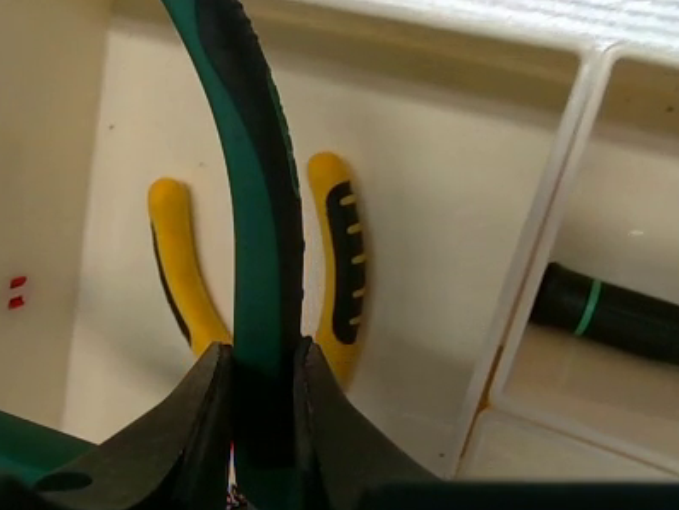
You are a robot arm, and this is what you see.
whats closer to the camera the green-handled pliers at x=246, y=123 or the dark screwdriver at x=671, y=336 That would be the green-handled pliers.
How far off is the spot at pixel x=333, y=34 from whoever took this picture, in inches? It's 8.2 inches away.
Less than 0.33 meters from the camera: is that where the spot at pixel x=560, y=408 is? yes
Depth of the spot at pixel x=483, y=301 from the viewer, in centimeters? Roughly 20.6 centimeters from the viewpoint.
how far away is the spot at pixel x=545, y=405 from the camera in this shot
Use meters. It's about 0.149 meters away.
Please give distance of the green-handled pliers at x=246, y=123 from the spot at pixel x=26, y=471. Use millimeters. The distance is about 85 millimeters.
